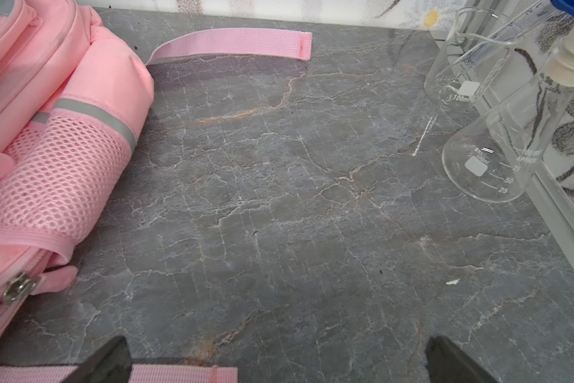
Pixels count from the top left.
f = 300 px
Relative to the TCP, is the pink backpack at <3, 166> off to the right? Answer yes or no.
No
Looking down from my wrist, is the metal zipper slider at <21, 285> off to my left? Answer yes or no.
Yes
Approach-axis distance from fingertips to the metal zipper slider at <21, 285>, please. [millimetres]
41 millimetres
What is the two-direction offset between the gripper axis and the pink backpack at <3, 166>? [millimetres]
149 millimetres to the left; 23 millimetres up
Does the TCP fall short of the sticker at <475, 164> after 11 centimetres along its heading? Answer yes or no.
Yes
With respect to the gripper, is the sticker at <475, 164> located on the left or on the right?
Right
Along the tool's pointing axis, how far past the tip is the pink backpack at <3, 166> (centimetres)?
8.5 centimetres
